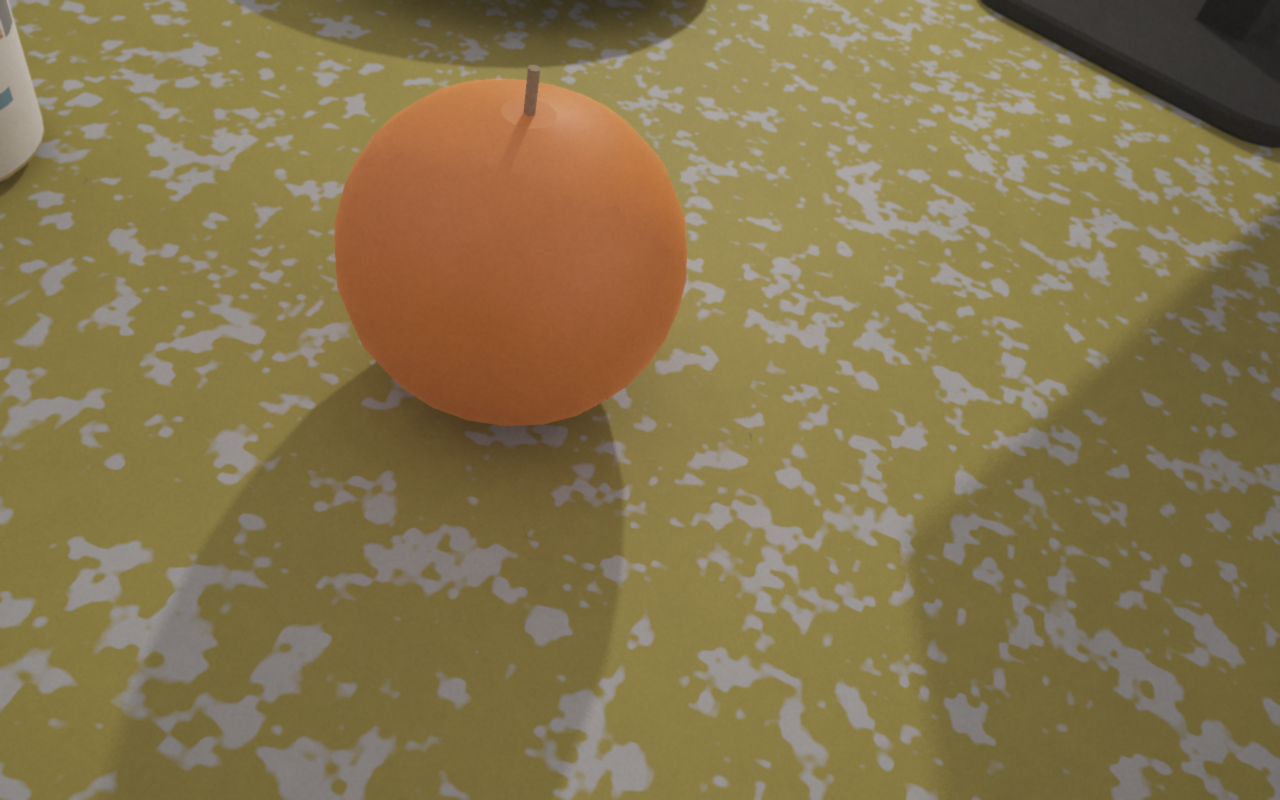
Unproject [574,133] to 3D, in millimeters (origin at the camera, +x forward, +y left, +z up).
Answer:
(206, 14, 55)

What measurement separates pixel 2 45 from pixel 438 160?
14.4cm

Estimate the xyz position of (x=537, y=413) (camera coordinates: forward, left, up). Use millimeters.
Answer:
(219, 23, -3)

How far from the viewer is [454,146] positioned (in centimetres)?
19.9

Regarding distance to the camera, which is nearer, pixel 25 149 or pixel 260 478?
pixel 260 478

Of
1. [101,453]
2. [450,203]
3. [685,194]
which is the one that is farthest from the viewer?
[685,194]

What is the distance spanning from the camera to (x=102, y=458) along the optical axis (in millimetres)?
219

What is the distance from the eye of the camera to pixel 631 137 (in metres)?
0.22

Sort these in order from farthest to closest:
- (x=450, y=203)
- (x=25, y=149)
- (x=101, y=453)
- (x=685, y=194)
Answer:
(x=685, y=194) > (x=25, y=149) > (x=101, y=453) > (x=450, y=203)

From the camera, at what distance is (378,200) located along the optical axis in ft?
0.66

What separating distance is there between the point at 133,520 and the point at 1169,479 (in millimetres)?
261

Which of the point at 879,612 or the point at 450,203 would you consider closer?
the point at 450,203

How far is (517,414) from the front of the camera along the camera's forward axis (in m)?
0.22

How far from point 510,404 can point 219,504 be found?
67mm

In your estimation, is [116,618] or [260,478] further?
[260,478]

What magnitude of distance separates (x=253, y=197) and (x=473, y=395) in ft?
0.41

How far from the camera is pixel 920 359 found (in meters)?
0.29

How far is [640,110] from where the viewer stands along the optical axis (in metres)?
0.36

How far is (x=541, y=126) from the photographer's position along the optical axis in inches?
8.02

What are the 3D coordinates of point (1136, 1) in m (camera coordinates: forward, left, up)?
(0.498, -0.249, 0.200)

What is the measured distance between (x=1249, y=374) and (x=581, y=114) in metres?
0.24

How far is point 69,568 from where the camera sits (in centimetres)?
20.0

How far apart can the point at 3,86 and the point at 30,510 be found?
0.406ft
